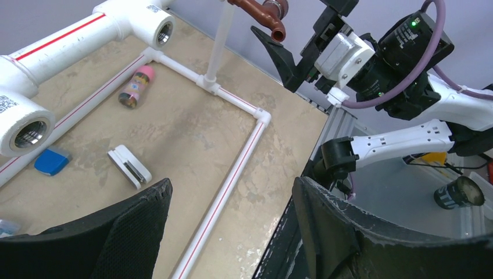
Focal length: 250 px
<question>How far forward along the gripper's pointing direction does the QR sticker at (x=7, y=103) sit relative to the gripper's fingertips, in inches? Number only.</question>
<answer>1.6</answer>
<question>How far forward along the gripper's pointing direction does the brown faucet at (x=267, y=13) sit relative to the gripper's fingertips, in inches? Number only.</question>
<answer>11.0</answer>
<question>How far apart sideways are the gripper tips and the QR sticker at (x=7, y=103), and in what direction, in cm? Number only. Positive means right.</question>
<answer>-14.3</answer>
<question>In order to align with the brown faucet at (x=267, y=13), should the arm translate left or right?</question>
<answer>right</answer>
